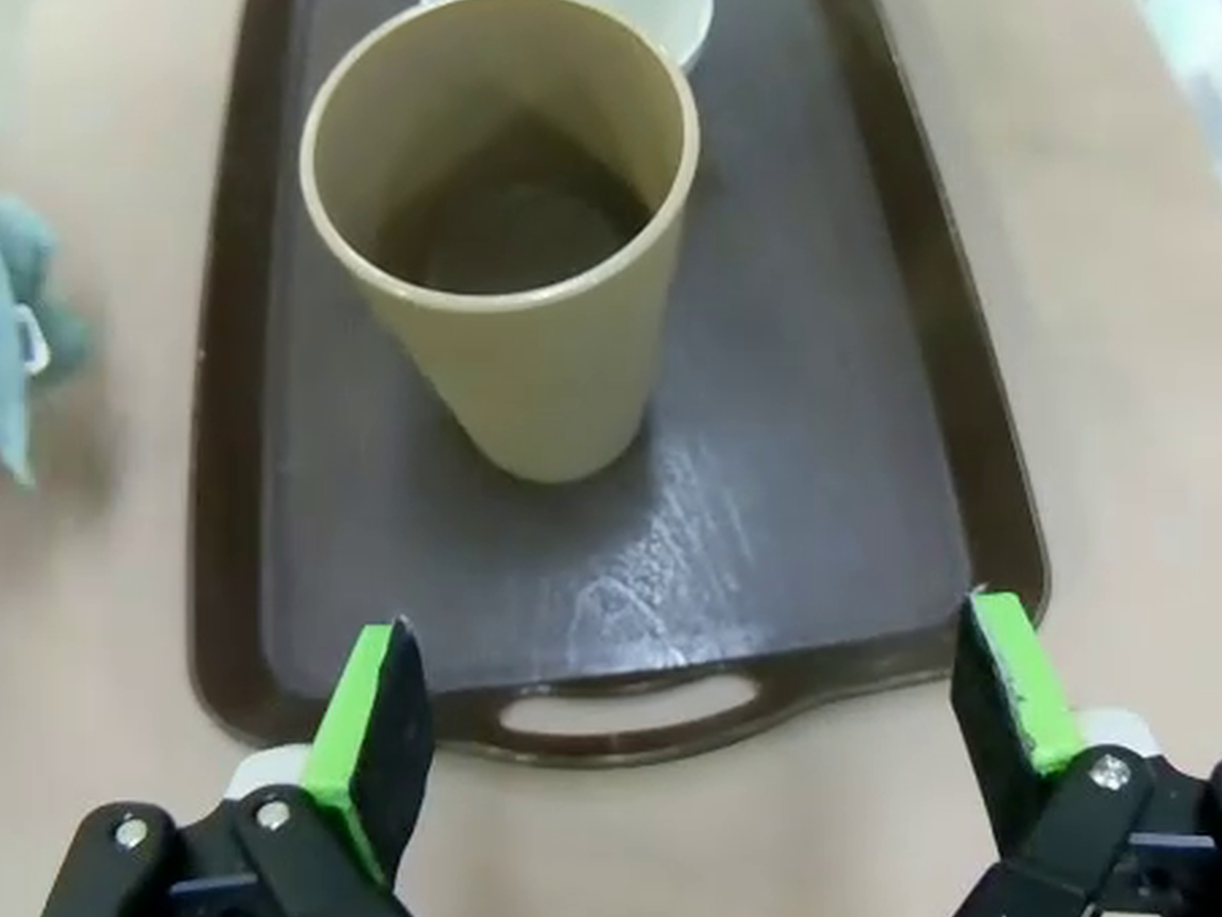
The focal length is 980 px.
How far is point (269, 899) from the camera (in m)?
0.08
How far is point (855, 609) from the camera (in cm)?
31.9
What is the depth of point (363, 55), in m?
0.22
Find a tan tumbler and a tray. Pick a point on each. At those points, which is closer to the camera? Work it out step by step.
Tan tumbler: at (501, 150), depth ≈ 27.8 cm
Tray: at (801, 518), depth ≈ 33.5 cm
Comparison: 27.8 < 33.5
Closer: tan tumbler
